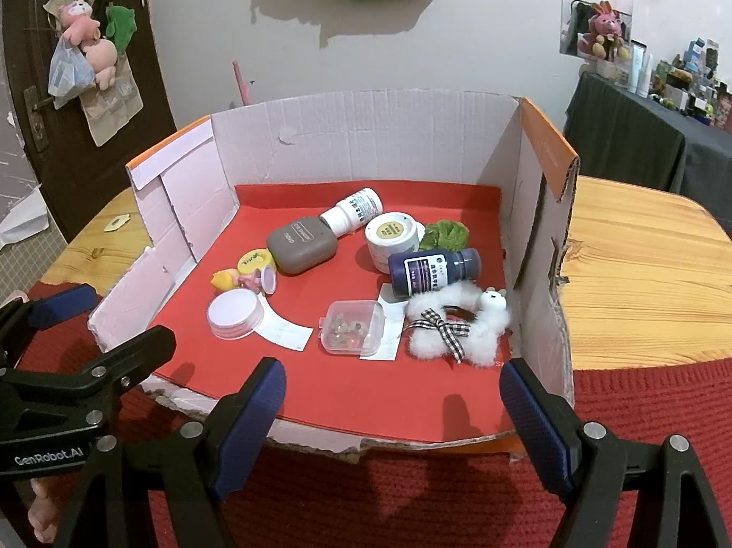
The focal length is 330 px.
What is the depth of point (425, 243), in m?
0.222
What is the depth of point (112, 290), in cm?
17.3
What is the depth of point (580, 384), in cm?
15.9
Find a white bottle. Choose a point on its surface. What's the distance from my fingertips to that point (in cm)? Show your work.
Where the fingertips would meet: pixel (392, 366), depth ~ 12.9 cm
White bottle: pixel (362, 206), depth ~ 25.9 cm
Ahead = object depth - fingertip depth = 25.9 - 12.9 = 13.0 cm
Right of the fingertips ~ -2.3 cm
Down from the fingertips ~ -9.2 cm
Straight-line distance = sqrt(ahead**2 + right**2 + down**2) = sqrt(13.0**2 + (-2.3)**2 + (-9.2)**2) = 16.1 cm
